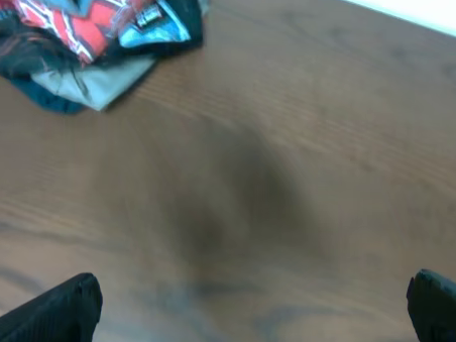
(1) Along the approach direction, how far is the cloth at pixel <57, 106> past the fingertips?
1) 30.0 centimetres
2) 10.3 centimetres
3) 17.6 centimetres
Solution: 1) 30.0 centimetres
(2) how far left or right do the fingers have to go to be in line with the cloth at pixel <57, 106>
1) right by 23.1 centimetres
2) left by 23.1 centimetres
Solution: 2) left by 23.1 centimetres
